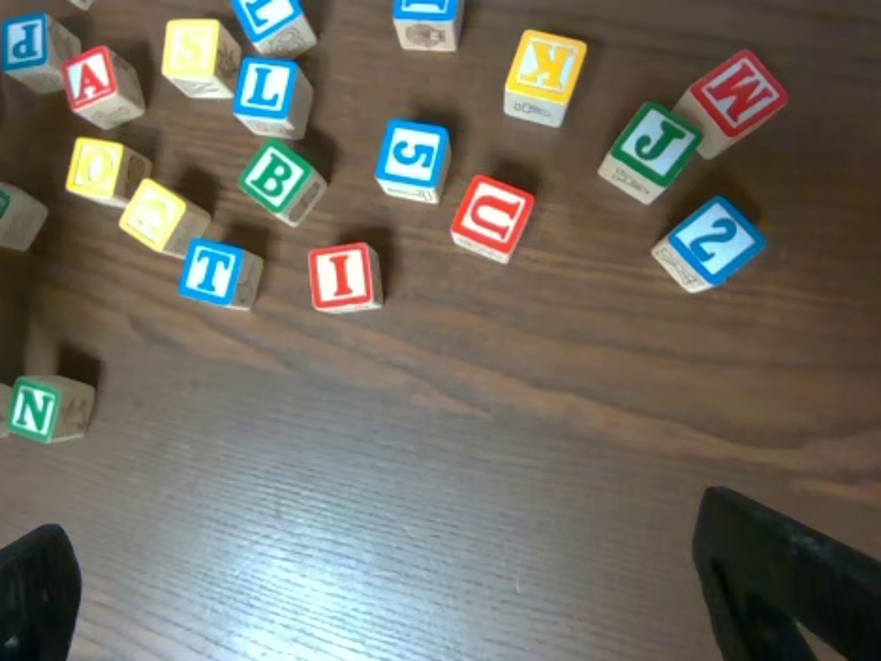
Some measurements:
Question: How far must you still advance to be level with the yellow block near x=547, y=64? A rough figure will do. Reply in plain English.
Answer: The forward offset of the yellow block near x=547, y=64 from the gripper's fingertips along the gripper's axis is 23 cm.

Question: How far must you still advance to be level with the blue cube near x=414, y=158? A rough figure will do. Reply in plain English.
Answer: The forward offset of the blue cube near x=414, y=158 from the gripper's fingertips along the gripper's axis is 23 cm.

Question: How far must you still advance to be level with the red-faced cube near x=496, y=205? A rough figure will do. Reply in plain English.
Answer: The forward offset of the red-faced cube near x=496, y=205 from the gripper's fingertips along the gripper's axis is 21 cm.

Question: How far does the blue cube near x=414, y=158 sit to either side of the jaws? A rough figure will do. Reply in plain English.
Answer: The lateral shift required before the jaws line up with the blue cube near x=414, y=158 is 2 cm to the right.

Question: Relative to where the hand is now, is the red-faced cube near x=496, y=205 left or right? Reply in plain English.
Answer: For alignment with the red-faced cube near x=496, y=205, the direction of travel is right.

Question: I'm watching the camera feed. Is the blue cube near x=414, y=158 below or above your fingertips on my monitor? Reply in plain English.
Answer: In the picture, the blue cube near x=414, y=158 is above the fingertips.

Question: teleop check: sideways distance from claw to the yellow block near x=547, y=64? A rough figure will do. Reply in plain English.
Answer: To line the gripper up with the yellow block near x=547, y=64, it needs to move 8 cm to the right.

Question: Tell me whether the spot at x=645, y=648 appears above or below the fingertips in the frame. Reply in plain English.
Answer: The spot at x=645, y=648 appears below the fingertips in the frame.

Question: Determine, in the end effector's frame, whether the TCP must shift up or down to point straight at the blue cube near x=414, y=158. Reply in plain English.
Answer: In the gripper's own frame, the vertical direction toward the blue cube near x=414, y=158 is up.

